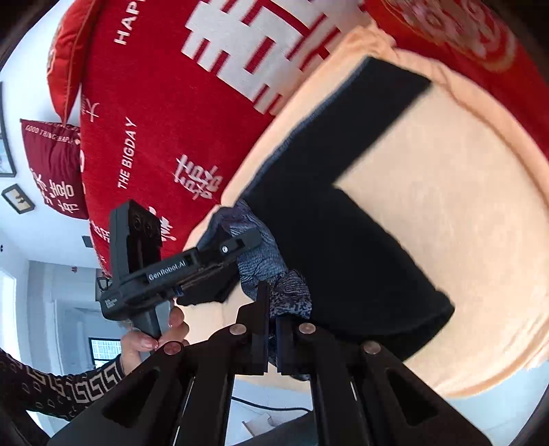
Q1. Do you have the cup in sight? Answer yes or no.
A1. no

Q2. Can you tell me whether the spot at pixel (x=276, y=54) or the spot at pixel (x=338, y=184) is closer to the camera?
A2. The closer one is the spot at pixel (x=338, y=184).

Q3. Give the pixel coordinates of the dark pants.
A3. (x=343, y=240)

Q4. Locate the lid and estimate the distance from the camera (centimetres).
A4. The camera can't see the lid from here.

Q5. Give me the direct distance from the spot at pixel (x=136, y=100) to the spot at pixel (x=297, y=125). [centimetres] Round it.
A5. Approximately 37 centimeters.

